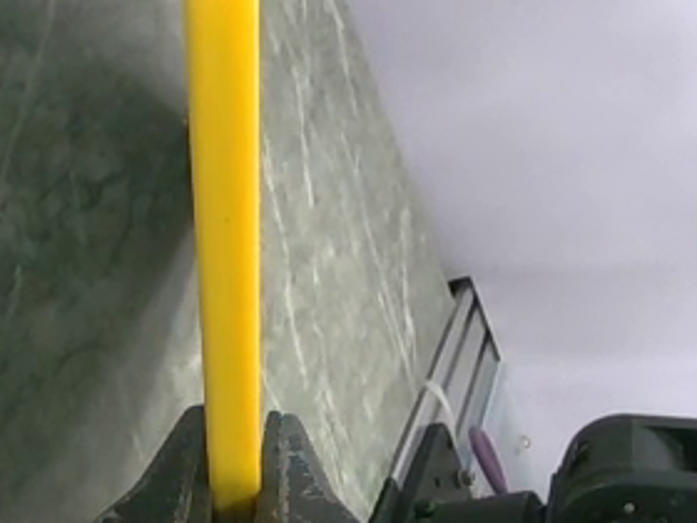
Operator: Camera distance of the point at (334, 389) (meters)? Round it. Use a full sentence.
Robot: The estimated depth of the point at (334, 389) from the camera is 0.47 m.
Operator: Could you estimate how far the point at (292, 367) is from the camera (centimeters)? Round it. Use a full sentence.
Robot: The point at (292, 367) has a depth from the camera of 43 cm.
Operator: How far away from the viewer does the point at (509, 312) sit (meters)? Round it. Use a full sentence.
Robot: The depth of the point at (509, 312) is 0.76 m.
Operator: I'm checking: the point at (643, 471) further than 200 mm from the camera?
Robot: yes
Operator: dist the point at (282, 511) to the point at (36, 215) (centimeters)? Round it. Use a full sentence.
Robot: The distance separating the point at (282, 511) and the point at (36, 215) is roughly 22 cm.
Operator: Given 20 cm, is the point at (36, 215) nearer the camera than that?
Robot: no
